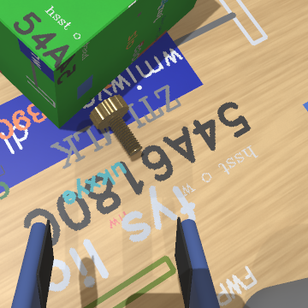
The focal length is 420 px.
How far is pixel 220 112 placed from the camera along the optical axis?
28.7 centimetres

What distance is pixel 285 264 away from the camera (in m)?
0.264

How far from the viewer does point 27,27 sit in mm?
193

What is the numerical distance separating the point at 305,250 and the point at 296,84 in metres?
0.116

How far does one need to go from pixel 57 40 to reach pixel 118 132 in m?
0.076

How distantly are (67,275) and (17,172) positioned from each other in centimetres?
6.9

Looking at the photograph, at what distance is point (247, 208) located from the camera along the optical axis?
0.888ft

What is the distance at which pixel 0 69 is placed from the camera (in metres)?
0.261

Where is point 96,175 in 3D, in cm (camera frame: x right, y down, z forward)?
(-3.6, 1.4, 25.9)

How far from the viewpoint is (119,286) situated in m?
0.242

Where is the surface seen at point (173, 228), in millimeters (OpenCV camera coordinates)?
(12, 46, 258)

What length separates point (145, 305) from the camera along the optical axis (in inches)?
9.52

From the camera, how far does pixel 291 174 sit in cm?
28.3

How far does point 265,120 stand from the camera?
291 millimetres

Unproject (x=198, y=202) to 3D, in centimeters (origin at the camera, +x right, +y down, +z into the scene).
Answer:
(2.8, 3.0, 26.6)
